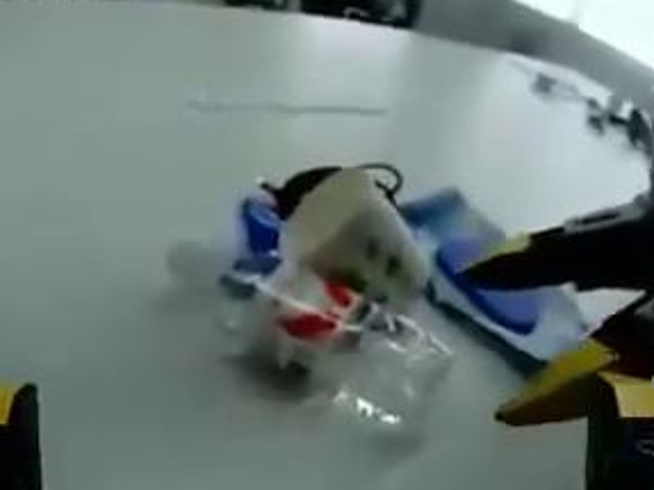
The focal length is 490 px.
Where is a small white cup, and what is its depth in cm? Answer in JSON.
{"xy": [349, 235], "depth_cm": 27.5}
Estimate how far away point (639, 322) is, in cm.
14.9
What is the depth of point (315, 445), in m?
0.23
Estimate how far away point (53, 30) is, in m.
0.72
